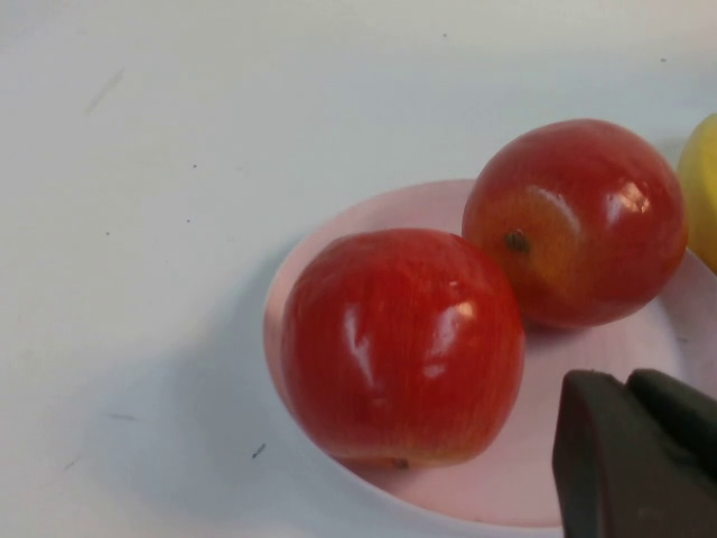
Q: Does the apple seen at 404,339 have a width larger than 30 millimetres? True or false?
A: true
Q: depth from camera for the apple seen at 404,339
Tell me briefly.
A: The depth is 191 millimetres.
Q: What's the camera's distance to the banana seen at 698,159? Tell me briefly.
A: About 322 millimetres.
